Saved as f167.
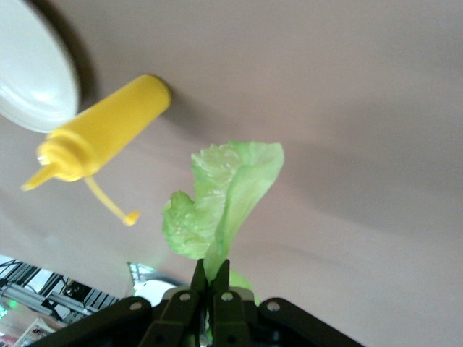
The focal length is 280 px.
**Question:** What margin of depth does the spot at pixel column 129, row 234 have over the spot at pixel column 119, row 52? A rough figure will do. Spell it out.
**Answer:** Two hundred fifty-six millimetres.

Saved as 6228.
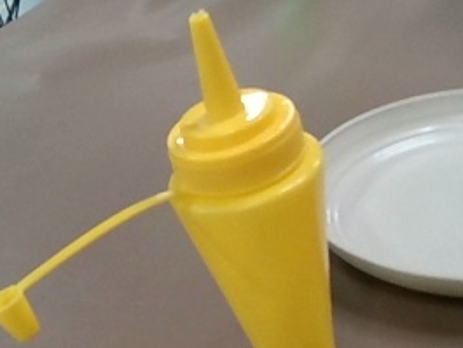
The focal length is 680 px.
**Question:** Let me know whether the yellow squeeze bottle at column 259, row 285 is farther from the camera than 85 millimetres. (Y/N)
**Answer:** Y.

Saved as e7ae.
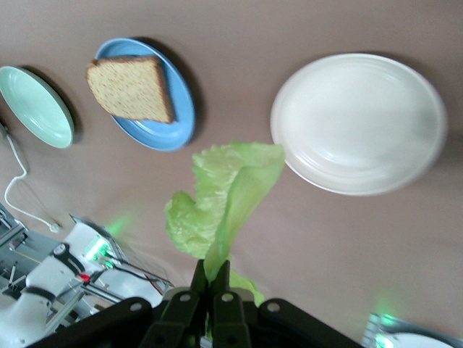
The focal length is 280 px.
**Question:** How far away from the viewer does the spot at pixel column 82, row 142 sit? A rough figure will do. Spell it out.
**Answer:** Seven hundred six millimetres.

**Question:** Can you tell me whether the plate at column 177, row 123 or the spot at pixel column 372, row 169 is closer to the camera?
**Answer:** The spot at pixel column 372, row 169.

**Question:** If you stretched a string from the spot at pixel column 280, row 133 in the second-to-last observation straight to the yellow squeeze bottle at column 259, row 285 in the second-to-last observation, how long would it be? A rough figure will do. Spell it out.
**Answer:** Forty-five millimetres.

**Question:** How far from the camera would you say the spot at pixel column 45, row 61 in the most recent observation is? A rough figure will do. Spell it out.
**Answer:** Five hundred sixty-eight millimetres.

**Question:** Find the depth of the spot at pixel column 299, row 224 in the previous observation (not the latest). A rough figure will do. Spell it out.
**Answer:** One hundred seventy-nine millimetres.

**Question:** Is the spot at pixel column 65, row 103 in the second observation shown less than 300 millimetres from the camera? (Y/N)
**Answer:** N.

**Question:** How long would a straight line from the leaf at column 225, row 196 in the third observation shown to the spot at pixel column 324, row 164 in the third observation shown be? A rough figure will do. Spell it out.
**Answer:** Three hundred fourteen millimetres.

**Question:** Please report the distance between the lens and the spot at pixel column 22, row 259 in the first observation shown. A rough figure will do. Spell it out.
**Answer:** Eight hundred eighty-six millimetres.

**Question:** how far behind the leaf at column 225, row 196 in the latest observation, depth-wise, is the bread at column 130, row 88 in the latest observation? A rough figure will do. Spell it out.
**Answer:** Three hundred nineteen millimetres.

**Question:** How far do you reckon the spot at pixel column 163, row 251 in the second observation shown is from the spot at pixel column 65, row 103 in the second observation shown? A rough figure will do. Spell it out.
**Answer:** Three hundred seven millimetres.

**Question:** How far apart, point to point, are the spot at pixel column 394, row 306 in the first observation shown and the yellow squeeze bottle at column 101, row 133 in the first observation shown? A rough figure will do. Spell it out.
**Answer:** Four hundred eighty-eight millimetres.

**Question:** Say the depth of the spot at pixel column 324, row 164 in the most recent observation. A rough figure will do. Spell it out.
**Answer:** Four hundred twenty-three millimetres.

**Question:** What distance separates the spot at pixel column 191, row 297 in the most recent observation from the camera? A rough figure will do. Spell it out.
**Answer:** One hundred eighteen millimetres.

